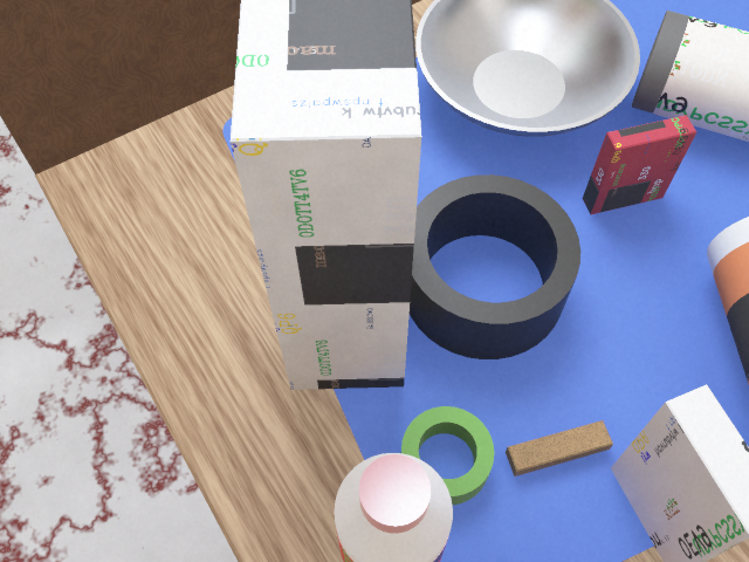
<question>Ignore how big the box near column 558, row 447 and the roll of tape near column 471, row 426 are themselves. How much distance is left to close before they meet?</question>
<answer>9 mm</answer>
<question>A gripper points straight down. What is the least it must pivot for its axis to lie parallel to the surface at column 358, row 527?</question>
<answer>32°</answer>
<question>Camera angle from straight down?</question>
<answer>30°</answer>
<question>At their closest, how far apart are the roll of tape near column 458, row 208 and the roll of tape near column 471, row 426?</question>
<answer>40 mm</answer>
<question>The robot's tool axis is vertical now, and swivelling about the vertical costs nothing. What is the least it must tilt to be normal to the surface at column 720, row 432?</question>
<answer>0°</answer>
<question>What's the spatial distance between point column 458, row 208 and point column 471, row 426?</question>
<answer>135 mm</answer>
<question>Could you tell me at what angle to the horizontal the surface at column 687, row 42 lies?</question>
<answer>18°</answer>
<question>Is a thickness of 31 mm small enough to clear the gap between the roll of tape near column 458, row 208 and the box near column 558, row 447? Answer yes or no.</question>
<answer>yes</answer>
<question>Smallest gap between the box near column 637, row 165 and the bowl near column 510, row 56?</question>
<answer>29 mm</answer>
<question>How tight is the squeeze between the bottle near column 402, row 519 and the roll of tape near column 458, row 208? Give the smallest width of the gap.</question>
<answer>94 mm</answer>
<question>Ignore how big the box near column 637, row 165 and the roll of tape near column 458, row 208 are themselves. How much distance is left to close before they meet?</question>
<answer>41 mm</answer>
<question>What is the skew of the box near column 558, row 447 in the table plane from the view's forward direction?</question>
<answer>75°</answer>
